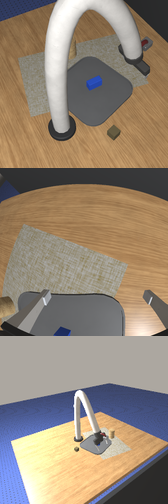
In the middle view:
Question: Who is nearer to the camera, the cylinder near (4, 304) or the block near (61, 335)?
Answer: the block

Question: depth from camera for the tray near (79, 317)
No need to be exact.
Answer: approximately 15 cm

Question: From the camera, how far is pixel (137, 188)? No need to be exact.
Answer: approximately 27 cm

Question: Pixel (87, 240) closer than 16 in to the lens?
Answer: yes

